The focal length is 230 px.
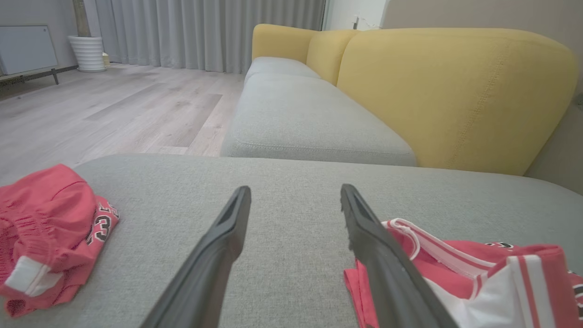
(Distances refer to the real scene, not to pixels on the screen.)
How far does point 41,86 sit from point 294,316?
293.3 cm

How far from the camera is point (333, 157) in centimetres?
60.1

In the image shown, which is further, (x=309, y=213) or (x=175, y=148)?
(x=175, y=148)

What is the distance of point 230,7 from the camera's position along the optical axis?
3.143 m

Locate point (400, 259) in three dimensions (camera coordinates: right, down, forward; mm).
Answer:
(32, 28, 65)

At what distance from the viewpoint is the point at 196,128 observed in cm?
148.6

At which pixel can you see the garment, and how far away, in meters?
(509, 284), 0.138 meters

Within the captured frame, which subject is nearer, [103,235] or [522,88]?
[103,235]

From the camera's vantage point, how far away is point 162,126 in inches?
56.90

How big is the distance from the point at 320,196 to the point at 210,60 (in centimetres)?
368.4

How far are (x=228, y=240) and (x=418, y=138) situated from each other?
2.552 ft

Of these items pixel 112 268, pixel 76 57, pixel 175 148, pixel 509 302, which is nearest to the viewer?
pixel 509 302

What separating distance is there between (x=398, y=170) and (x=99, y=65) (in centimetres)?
349.2

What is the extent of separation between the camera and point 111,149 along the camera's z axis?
111.2cm

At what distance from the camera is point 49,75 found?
89.43 inches

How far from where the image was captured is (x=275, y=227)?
0.262m

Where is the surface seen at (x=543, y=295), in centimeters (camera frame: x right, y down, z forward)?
(16.0, 8.3, 12.9)

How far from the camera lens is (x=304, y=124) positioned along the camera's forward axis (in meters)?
0.661

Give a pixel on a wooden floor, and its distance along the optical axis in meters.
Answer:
(112,111), 1.566 meters
